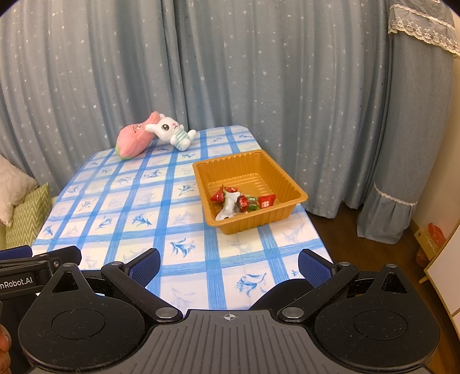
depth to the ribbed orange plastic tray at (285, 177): 49 cm.
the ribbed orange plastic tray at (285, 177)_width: 21 cm.
